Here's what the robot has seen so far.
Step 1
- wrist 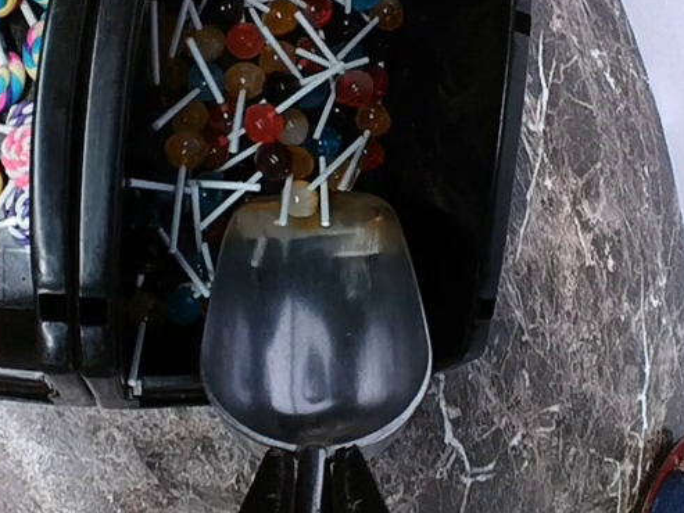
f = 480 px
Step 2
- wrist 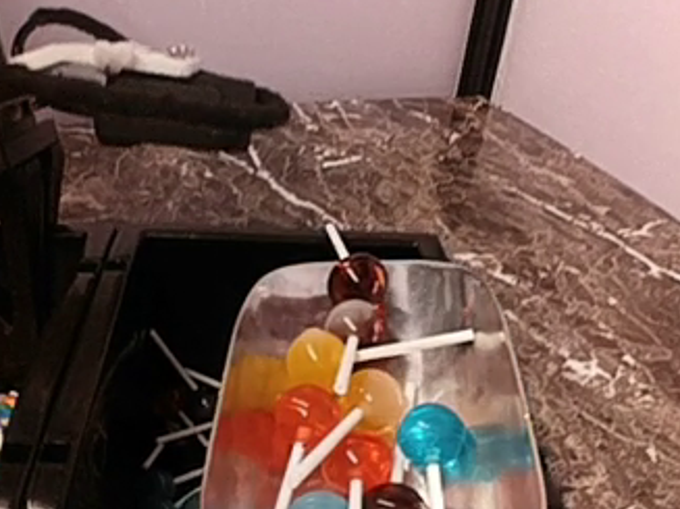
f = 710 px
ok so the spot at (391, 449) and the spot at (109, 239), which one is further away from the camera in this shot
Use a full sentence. Depth comparison of the spot at (391, 449) and the spot at (109, 239): the farther is the spot at (109, 239).
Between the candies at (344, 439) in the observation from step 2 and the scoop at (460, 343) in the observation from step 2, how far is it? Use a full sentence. Going straight from the scoop at (460, 343) in the observation from step 2 to the candies at (344, 439) in the observation from step 2 covers 3.8 cm.
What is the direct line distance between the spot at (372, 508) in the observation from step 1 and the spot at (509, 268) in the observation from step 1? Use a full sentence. From the spot at (372, 508) in the observation from step 1 to the spot at (509, 268) in the observation from step 1 it is 25.0 cm.
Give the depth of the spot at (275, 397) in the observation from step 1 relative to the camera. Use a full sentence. The spot at (275, 397) in the observation from step 1 appears at a camera distance of 11.1 cm.
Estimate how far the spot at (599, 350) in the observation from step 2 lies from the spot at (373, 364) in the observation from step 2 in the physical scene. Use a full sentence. The actual distance between the spot at (373, 364) in the observation from step 2 and the spot at (599, 350) in the observation from step 2 is close to 26.3 cm.
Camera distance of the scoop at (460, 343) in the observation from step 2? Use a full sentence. The scoop at (460, 343) in the observation from step 2 sits 16.2 cm from the camera.
